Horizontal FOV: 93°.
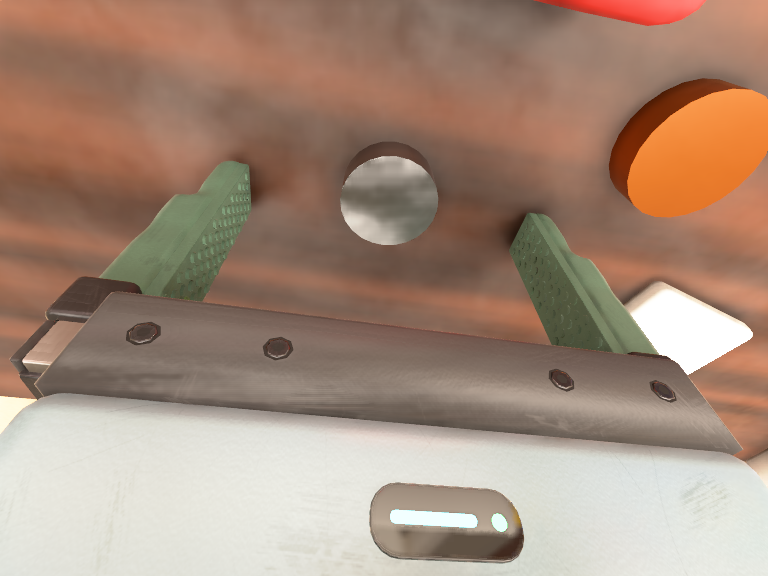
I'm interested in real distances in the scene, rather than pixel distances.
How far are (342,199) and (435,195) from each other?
0.111 ft

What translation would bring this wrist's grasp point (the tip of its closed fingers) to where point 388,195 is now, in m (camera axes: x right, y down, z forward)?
(-0.001, -0.002, -0.017)

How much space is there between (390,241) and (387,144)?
0.118 ft

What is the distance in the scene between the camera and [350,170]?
0.13 meters

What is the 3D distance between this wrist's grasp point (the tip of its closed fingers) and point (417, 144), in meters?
0.03

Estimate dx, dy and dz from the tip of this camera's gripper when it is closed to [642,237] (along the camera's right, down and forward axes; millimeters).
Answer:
(111, 9, 12)

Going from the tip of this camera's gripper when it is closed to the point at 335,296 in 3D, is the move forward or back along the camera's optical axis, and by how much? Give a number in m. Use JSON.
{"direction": "forward", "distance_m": 0.034}

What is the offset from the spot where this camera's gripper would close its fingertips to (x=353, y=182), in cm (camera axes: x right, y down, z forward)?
(-1.3, -0.6, -2.1)

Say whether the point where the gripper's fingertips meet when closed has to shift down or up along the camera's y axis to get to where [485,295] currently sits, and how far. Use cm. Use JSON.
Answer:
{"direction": "down", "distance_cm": 3.5}

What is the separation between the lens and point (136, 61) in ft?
0.38

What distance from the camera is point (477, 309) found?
0.623ft

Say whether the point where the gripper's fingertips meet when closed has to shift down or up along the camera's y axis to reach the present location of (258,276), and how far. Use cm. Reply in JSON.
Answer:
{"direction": "down", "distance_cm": 2.6}

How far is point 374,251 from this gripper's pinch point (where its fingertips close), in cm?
2.3

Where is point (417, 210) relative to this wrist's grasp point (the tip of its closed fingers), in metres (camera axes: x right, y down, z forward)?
(0.010, 0.003, -0.013)

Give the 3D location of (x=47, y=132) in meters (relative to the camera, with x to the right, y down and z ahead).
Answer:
(-0.120, -0.056, 0.131)

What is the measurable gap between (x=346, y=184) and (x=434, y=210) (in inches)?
1.33

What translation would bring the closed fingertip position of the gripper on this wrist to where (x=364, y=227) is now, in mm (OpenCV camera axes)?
(-10, 8, -9)

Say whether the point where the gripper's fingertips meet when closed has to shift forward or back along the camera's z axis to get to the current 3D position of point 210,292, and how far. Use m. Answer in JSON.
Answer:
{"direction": "forward", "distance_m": 0.032}

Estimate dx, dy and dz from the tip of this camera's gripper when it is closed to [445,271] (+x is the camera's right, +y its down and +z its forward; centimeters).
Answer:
(2.7, 2.4, 2.4)

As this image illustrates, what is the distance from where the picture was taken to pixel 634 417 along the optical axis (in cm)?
6.3
